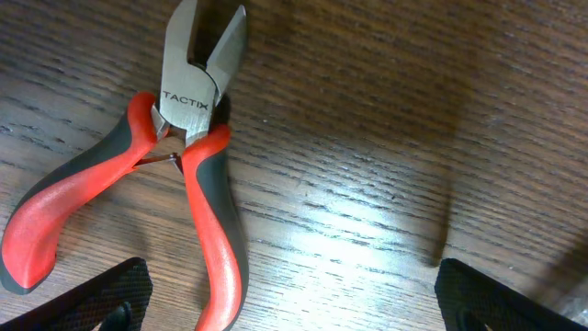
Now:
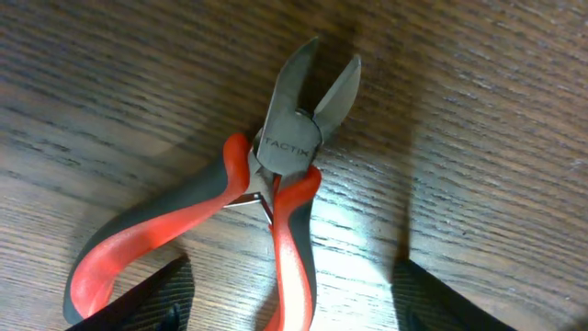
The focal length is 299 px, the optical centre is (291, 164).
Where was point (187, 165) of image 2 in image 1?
[109, 129]
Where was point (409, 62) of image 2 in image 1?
[305, 16]
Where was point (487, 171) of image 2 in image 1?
[404, 130]
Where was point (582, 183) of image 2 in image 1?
[502, 141]
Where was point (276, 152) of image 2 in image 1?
[176, 106]
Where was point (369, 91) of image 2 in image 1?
[272, 48]
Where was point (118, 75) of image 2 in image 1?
[32, 38]
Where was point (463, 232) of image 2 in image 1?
[391, 196]
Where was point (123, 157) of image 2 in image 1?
[48, 121]
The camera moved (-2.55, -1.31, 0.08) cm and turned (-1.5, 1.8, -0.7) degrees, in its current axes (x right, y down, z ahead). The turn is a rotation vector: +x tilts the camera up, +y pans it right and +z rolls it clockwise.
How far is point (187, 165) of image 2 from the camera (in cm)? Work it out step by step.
Same point in image 1: (109, 129)
Lens distortion: small
Without the rotation = (109, 129) rotated by (1.5, -1.8, 0.7) degrees = (96, 118)
Parallax in x = 96 - 187 = -91 px
Pixels from centre = 96 - 291 = -195 px
Depth = (focal length × move right - pixels from centre × move ahead) / parallax = (299 × (-2.55) - (-195) × 0.08) / (-91) = (-762.45 - (-15.6)) / (-91) = -746.85 / (-91) = 8.2 cm
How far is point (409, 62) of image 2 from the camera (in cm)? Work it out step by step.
Same point in image 1: (305, 16)
Lens distortion: small
Without the rotation = (305, 16) rotated by (1.5, -1.8, 0.7) degrees = (298, 6)
Parallax in x = 298 - 409 = -111 px
Pixels from centre = 298 - 291 = 7 px
Depth = (focal length × move right - pixels from centre × move ahead) / parallax = (299 × (-2.55) - 7 × 0.08) / (-111) = (-762.45 - 0.56) / (-111) = -763.01 / (-111) = 6.9 cm
